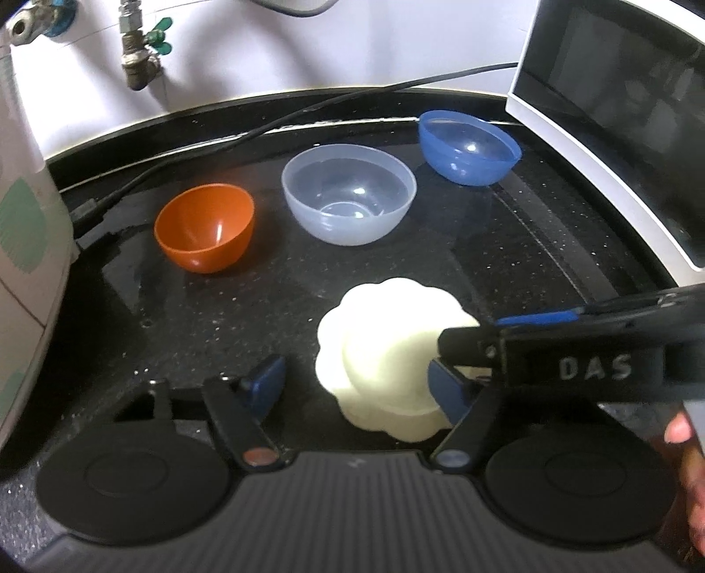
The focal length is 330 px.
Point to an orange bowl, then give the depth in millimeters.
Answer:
[205,227], 207 millimeters

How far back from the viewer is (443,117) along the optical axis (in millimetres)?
301

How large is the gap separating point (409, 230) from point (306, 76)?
21.4 centimetres

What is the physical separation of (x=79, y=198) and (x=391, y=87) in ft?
1.110

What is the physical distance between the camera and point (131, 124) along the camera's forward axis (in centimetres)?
25.7

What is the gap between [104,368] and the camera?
0.147 meters

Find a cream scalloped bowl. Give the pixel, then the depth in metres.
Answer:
[379, 348], 0.175 metres

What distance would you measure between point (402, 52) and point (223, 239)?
29.8 cm

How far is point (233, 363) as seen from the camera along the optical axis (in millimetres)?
164

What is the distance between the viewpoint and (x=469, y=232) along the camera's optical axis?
24.9cm

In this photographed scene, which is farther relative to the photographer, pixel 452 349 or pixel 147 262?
pixel 147 262

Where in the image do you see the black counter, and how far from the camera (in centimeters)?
[220, 318], 18.0 centimeters

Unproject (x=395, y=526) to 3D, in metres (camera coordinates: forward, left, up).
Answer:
(0.042, -0.007, -0.039)

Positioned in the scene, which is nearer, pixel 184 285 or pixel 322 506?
pixel 322 506

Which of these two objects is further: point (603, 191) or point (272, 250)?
point (603, 191)

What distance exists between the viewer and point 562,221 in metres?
0.283

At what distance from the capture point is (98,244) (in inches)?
8.00

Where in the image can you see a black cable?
(255, 134)

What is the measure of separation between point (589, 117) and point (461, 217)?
0.213 m

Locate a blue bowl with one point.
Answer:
[467, 146]

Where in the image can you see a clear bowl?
(348, 194)

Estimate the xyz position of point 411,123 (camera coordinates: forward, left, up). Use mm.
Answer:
(369, -70, 193)

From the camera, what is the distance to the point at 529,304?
0.210 meters
